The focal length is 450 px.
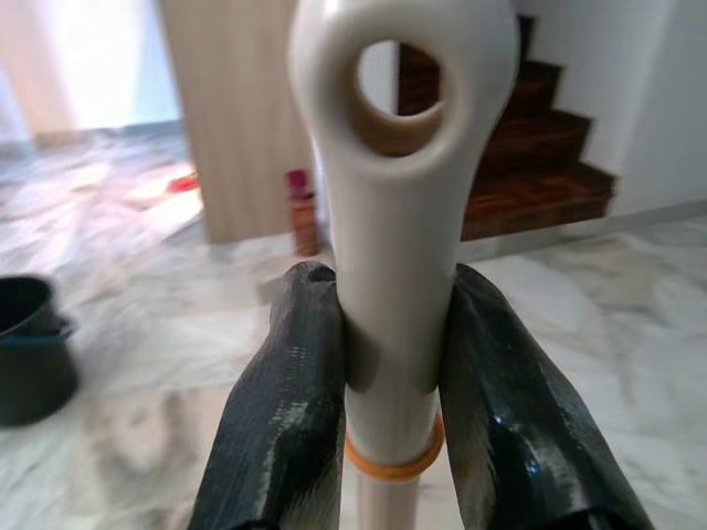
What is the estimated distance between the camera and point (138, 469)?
911 mm

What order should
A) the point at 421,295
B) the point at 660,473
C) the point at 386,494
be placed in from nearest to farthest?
1. the point at 421,295
2. the point at 386,494
3. the point at 660,473

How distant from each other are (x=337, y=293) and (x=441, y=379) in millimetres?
28

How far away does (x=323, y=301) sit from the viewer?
0.076 meters

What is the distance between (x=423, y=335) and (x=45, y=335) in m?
1.104

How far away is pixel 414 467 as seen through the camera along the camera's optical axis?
0.351 feet

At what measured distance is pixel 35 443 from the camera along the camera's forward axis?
38.33 inches

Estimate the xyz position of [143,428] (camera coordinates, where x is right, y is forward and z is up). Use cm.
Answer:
(-46.6, 99.2, -36.5)

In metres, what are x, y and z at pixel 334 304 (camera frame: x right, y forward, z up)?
(-0.004, 0.078, -0.007)

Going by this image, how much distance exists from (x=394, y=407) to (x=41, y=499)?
1.072 metres

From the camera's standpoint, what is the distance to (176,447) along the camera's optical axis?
3.120 ft

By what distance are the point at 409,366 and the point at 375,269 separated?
2.3 centimetres

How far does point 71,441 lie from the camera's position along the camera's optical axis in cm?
97.3

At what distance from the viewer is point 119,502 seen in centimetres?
85.6

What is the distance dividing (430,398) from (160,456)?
3.316 ft

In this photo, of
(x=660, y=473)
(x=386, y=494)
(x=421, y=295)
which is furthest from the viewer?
(x=660, y=473)

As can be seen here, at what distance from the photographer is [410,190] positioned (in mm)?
62

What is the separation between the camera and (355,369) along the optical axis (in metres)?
0.084

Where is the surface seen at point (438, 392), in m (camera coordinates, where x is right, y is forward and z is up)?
(0.017, 0.094, -0.027)

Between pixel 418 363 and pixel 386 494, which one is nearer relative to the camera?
pixel 418 363

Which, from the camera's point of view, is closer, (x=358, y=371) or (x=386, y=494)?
(x=358, y=371)
